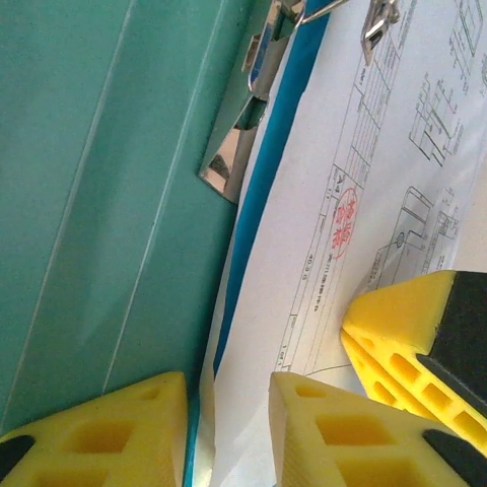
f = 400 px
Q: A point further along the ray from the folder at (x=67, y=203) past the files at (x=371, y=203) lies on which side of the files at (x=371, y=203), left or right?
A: Right.
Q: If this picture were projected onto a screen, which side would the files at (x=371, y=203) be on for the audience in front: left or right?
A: Right.
